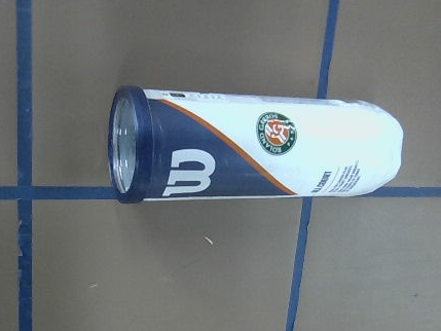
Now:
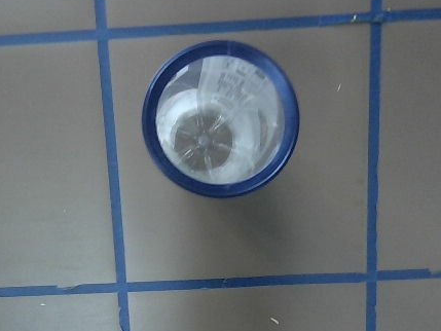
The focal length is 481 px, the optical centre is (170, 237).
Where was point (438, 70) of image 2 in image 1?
out of view
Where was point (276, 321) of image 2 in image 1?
[210, 241]
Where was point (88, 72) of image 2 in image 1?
out of view
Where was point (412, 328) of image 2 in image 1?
[336, 249]
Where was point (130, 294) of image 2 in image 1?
[35, 203]
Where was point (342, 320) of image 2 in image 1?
[275, 240]
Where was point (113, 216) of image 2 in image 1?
[17, 90]
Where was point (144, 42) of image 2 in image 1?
out of view
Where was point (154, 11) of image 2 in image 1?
out of view
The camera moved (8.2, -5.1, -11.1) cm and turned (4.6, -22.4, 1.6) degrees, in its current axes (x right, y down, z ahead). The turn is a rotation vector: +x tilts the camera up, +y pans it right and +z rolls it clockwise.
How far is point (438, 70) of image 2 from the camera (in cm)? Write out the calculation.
Match in image 1: out of view, so can't triangulate
Depth by eye ≈ 43.0 cm
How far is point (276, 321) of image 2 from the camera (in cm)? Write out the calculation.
Match in image 1: (210, 241)
Lens distortion: small
Corrected for the turn = (210, 241) rotated by (-4.6, 22.4, -1.6) degrees = (418, 279)
Disparity in x = 418 − 276 = 142 px
Pixels from centre = 418 − 170 = 248 px
Depth = (focal length × move right − pixels from centre × move ahead) / disparity = (481 × 8.2 − 248 × (-11.1)) / 142 = (3944.2 − (-2752.8)) / 142 = 6697 / 142 = 47.2 cm
